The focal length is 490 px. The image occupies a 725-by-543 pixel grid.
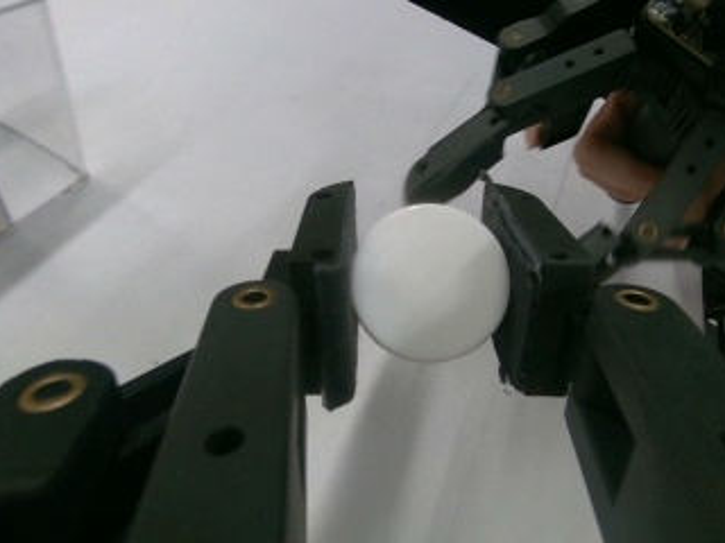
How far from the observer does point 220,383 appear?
0.203ft

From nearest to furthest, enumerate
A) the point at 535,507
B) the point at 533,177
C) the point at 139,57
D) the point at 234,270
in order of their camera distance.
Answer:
1. the point at 535,507
2. the point at 234,270
3. the point at 139,57
4. the point at 533,177

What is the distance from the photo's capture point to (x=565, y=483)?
20.3cm

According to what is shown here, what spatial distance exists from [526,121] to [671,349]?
0.394ft

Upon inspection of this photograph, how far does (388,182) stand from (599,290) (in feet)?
0.706

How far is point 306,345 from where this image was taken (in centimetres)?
8.8

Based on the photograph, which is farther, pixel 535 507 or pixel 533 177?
pixel 533 177

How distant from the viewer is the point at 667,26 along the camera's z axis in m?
0.151

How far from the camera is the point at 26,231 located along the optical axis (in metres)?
0.212

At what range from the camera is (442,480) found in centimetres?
19.2

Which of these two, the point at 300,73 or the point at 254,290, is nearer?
the point at 254,290

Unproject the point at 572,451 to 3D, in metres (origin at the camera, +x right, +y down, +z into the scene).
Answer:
(0.093, 0.080, 0.212)

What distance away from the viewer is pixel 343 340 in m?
0.089

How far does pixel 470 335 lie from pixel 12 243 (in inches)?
7.90

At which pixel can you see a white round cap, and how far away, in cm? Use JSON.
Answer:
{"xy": [427, 281], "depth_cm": 9.6}

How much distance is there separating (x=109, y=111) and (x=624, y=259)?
257 mm

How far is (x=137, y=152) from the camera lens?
0.828ft

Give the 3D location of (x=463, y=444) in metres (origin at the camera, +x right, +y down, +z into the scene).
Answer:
(0.042, 0.072, 0.203)
